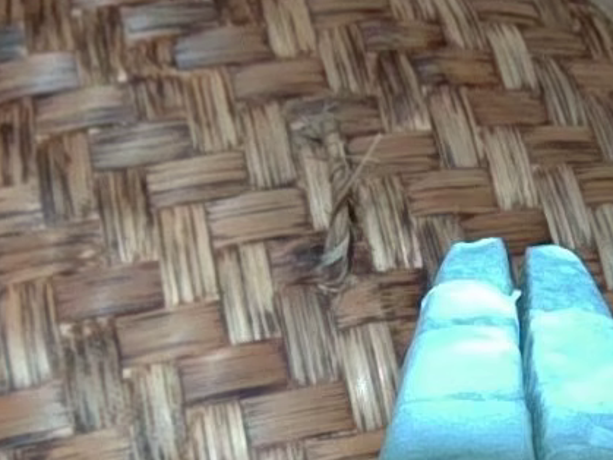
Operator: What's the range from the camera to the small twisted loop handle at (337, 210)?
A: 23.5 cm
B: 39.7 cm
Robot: A
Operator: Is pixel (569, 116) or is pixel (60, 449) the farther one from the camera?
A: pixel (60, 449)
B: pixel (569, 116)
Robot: B
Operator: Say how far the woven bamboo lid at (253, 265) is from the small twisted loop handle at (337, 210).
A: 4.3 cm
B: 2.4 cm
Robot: B
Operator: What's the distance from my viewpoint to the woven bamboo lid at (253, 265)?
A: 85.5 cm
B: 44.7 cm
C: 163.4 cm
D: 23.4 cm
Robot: D
